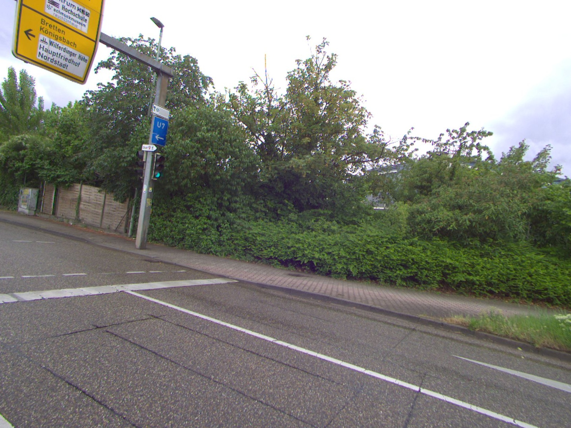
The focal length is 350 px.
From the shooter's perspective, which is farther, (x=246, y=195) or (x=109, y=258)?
(x=246, y=195)

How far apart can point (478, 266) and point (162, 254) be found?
10.4 meters

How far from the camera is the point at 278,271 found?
442 inches

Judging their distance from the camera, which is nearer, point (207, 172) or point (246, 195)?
point (207, 172)

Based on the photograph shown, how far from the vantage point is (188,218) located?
1322cm

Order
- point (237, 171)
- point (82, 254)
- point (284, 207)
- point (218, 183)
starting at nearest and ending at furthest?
point (82, 254) → point (237, 171) → point (218, 183) → point (284, 207)

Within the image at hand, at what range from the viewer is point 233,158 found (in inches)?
523

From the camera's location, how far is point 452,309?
8.41 metres

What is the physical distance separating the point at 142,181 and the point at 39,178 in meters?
8.77

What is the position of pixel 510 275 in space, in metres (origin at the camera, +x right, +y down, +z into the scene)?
(7.23, 1.91, 11.13)

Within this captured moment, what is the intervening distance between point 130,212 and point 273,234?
9201 millimetres

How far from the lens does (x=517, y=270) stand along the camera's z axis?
11248mm

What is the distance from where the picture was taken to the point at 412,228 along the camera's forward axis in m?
12.3

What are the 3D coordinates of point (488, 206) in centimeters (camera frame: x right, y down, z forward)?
(648, -23, 1112)

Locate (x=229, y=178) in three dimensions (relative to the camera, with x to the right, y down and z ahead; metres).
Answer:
(-1.92, -1.17, 12.18)

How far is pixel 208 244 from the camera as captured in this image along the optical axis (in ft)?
41.7

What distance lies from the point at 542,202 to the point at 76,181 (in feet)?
66.6

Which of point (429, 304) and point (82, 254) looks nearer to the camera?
point (429, 304)

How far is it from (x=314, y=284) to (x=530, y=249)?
25.6 feet

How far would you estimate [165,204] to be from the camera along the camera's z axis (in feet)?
45.2

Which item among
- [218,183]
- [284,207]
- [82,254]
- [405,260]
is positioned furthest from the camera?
[284,207]

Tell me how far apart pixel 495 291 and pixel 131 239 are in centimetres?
1383

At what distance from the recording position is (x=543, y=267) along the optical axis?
11174 mm
